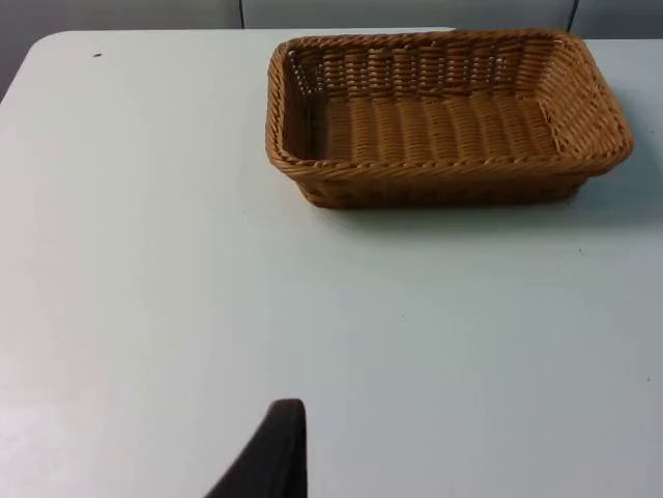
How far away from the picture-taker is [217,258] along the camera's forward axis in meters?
0.524

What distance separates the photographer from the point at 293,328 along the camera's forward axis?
1.567 ft

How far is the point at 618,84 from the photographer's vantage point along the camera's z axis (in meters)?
0.685

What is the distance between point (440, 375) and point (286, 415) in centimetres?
36.1

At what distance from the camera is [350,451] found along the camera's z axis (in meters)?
0.414

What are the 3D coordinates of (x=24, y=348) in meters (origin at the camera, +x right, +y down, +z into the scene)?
(-0.226, 0.064, 0.467)

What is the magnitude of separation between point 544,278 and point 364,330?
0.502ft

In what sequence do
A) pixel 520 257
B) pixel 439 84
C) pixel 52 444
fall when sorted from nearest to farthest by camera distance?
pixel 52 444
pixel 520 257
pixel 439 84

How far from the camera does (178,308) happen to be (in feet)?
1.609

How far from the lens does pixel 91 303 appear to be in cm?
49.4

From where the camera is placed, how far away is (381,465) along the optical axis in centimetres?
40.8

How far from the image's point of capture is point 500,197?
1.805 feet

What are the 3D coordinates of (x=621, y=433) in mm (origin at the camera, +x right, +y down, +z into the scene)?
(188, 113, 422)

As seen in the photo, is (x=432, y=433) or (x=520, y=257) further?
(x=520, y=257)

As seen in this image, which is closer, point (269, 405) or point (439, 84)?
point (269, 405)

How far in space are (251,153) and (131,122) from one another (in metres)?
0.133

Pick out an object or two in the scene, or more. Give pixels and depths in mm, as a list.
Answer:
- basket (445, 115): 637 mm

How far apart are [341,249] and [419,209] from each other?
0.084m
